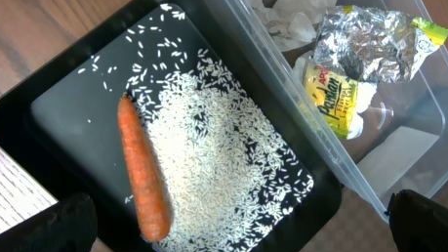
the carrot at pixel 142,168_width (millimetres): 26
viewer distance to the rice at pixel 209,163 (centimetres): 31.1
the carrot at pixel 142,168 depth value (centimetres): 27.2
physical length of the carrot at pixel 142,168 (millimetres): 129
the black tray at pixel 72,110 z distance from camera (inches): 10.8
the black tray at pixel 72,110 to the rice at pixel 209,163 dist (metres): 0.132
